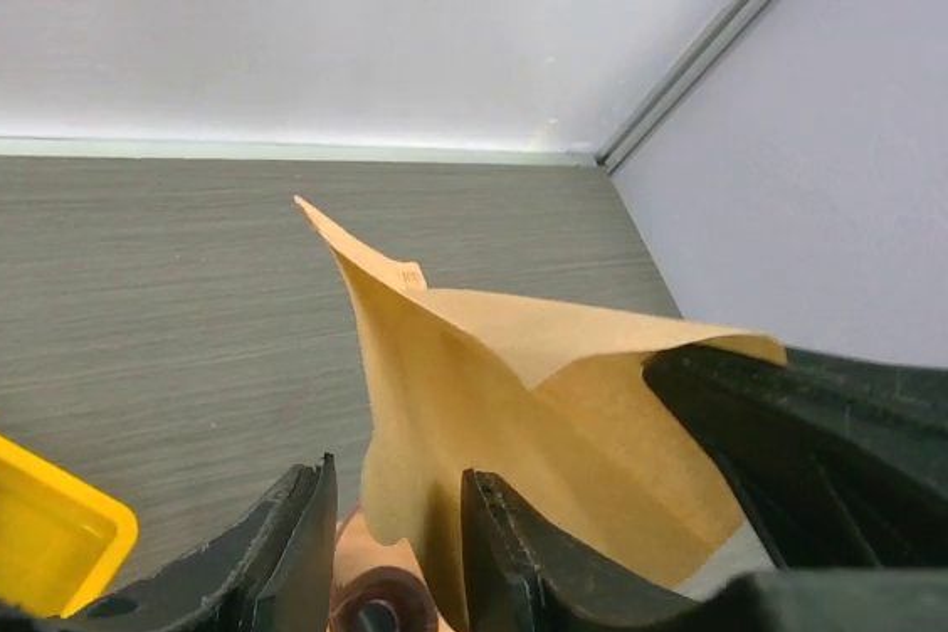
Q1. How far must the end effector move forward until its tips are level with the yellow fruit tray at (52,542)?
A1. ~12.8 centimetres

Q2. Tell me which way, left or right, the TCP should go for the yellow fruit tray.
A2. Left

